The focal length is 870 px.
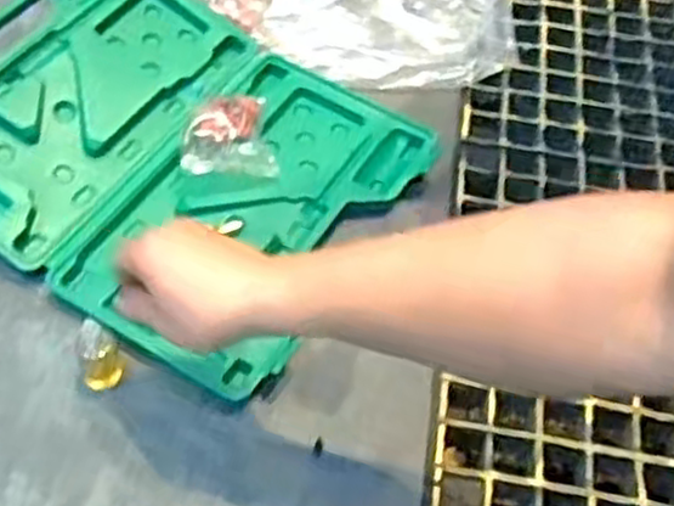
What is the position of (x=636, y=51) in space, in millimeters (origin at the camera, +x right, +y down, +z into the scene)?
(330, -222, 963)

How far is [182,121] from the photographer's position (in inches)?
31.75

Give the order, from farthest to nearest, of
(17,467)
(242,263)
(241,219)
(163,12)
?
(163,12)
(241,219)
(17,467)
(242,263)

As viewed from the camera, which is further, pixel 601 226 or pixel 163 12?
pixel 163 12

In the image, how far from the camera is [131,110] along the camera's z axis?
80.2 cm

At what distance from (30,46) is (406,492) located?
1.681 feet

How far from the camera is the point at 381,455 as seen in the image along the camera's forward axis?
655mm

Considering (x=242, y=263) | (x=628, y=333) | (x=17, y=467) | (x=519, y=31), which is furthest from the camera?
(x=519, y=31)

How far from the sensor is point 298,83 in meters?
0.85

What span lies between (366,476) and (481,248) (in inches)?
11.36

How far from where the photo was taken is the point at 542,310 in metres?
0.40

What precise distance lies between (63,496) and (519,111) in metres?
0.57

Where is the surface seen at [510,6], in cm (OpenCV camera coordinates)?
(19.7, -27.9, 98.6)

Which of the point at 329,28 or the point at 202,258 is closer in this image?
the point at 202,258

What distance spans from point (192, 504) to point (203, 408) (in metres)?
0.07

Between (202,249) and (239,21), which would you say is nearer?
(202,249)

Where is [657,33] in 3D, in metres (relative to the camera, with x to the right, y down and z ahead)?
(0.359, -0.246, 0.980)

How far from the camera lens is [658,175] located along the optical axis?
863 mm

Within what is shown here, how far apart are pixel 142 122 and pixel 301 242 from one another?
0.19 metres

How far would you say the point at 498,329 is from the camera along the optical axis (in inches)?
16.50

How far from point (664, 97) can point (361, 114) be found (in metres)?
0.34

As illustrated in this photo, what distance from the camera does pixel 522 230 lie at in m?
0.40

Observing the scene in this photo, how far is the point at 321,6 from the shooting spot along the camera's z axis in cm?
90.1
